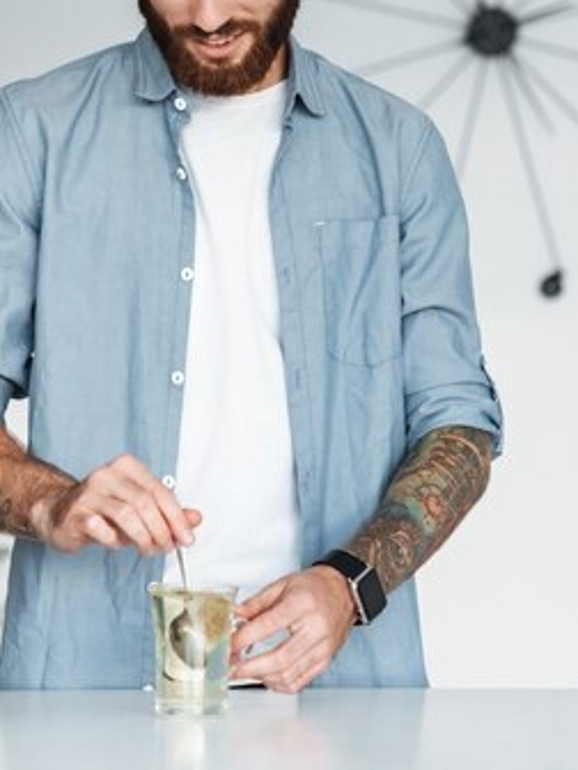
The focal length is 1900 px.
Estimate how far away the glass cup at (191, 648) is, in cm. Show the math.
Edge pixels: (191, 588), (191, 714)
Actual size ≈ 9.3 cm
Apparent size = 714 - 588 = 126 px
Distance = focal length · actual size / apparent size = 1900 · 9.3 / 126 = 140.2 cm
